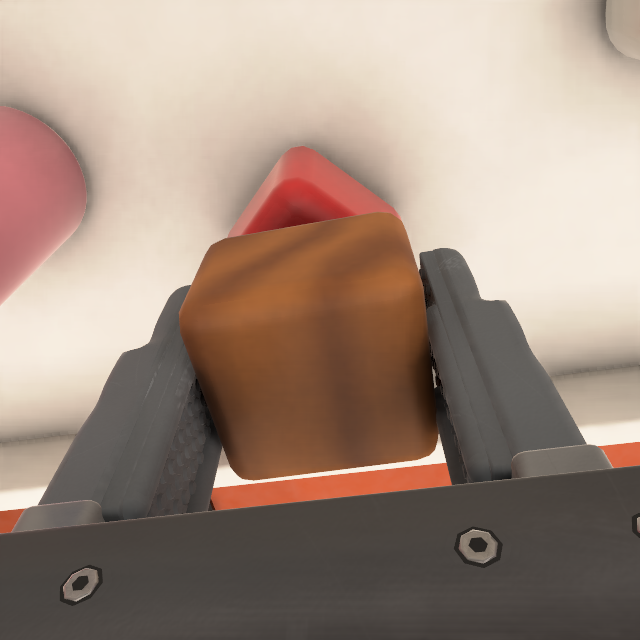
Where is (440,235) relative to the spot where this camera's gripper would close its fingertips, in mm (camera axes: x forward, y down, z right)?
(59, -30, 45)

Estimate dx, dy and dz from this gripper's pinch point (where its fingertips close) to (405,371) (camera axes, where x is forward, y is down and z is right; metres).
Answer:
(-0.039, 0.012, 0.017)

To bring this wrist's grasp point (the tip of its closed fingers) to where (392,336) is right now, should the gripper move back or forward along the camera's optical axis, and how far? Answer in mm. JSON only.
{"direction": "back", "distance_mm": 44}

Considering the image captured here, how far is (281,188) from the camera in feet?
0.515

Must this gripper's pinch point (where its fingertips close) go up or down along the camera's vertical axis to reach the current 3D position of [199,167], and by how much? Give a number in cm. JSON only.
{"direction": "up", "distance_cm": 5.2}

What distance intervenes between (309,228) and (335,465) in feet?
0.180

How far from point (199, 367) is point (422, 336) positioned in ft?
0.149

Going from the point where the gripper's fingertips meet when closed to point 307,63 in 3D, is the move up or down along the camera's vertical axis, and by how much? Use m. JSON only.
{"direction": "up", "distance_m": 0.081}

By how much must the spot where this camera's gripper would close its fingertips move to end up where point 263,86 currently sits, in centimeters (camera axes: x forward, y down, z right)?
(3.2, -7.5, -1.9)

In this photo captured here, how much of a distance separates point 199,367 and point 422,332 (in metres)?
0.046

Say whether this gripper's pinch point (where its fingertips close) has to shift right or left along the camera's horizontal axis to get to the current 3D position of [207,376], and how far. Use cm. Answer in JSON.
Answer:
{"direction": "left", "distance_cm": 2.3}

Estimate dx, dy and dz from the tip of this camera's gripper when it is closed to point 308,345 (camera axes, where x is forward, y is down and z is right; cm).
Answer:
(-4.2, 0.7, -0.2)

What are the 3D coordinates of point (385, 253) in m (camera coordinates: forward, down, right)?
(0.113, -0.013, 0.013)

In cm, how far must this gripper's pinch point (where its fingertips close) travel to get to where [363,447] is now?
4.3

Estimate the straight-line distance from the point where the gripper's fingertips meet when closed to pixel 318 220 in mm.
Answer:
26

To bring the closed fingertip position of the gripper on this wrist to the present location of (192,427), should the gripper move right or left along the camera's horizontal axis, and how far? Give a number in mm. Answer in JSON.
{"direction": "left", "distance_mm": 27}

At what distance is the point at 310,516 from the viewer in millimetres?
65

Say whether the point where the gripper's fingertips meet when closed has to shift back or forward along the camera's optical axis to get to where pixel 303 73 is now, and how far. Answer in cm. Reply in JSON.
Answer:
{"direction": "forward", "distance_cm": 3.0}

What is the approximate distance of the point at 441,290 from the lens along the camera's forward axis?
125mm

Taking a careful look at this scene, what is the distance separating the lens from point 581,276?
220 millimetres
